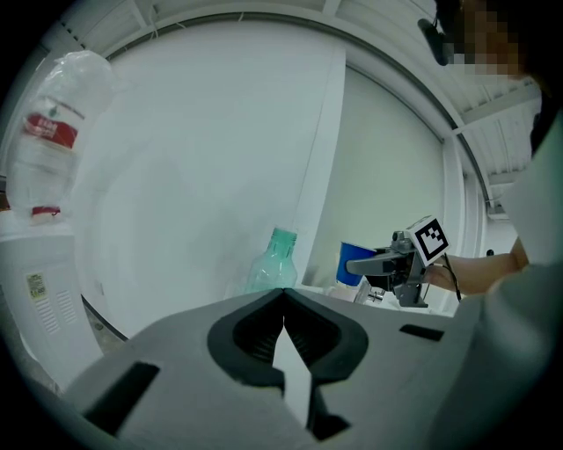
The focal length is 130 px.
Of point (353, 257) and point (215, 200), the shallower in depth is point (353, 257).
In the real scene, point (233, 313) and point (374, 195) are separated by 85 cm, point to point.
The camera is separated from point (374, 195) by 67 cm.
